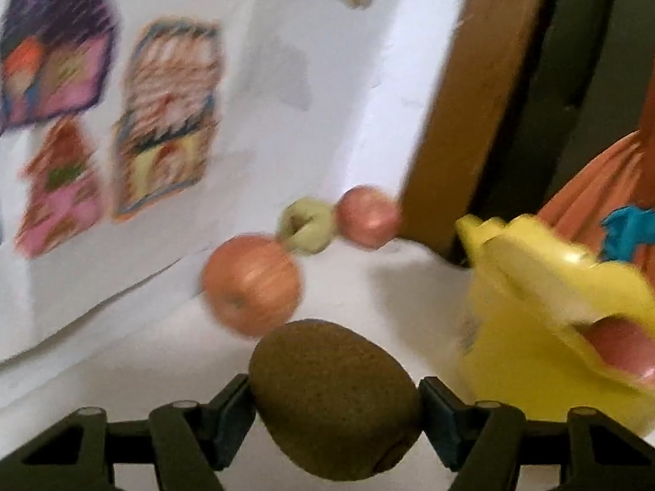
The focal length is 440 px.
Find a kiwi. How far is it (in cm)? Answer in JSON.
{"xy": [335, 398], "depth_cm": 12.1}
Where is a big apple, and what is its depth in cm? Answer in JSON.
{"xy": [252, 285], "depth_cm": 26.1}
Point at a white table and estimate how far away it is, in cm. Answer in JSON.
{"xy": [142, 389], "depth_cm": 21.9}
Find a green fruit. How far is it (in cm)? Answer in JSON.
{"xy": [306, 225], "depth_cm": 39.2}
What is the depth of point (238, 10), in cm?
21.7
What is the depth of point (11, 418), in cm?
16.8
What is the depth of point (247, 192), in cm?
32.5
